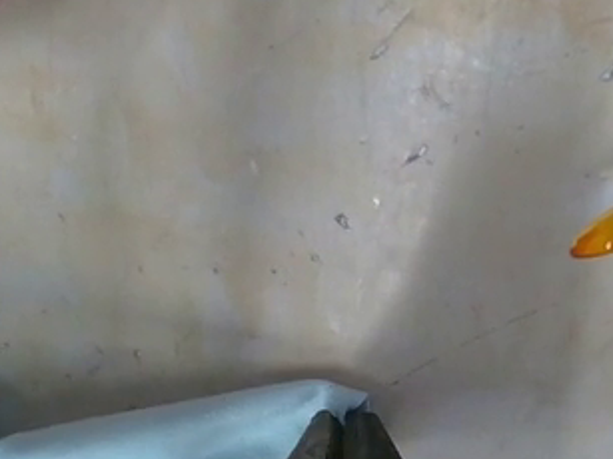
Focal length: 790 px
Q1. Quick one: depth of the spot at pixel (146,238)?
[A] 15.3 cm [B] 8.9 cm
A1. A

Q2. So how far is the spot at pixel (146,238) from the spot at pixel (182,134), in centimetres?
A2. 2.2 cm

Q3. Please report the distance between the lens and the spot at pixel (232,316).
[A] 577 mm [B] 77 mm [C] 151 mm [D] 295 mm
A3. C

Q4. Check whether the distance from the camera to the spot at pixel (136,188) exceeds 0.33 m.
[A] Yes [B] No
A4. B

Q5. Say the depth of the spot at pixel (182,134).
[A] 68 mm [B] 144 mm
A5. B

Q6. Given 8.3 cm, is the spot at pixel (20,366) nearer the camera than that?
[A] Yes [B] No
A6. B

